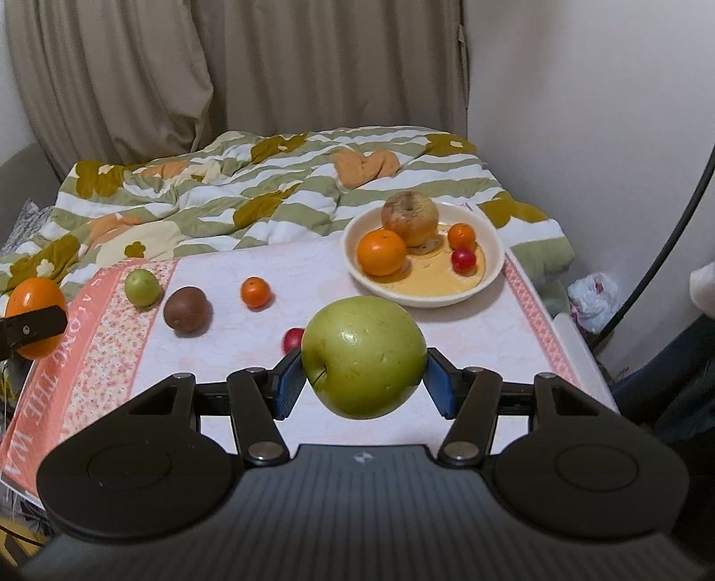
Question: Would the green apple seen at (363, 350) need a longer hook than the small red fruit seen at (463, 257) to pull it in to the camera?
Answer: no

Question: Scrolling through this picture from its upper end, which of the green apple or the small red fruit seen at (463, 257) do you come across first?
Answer: the small red fruit

Question: Turning the photo upside down by flipping it top to bottom, on which side would the plastic bag seen at (592, 293) appear, right or left?
Answer: right

Question: Starting at the middle of the photo, does the path to the plastic bag seen at (592, 293) head away from or towards the left border?
Answer: away from

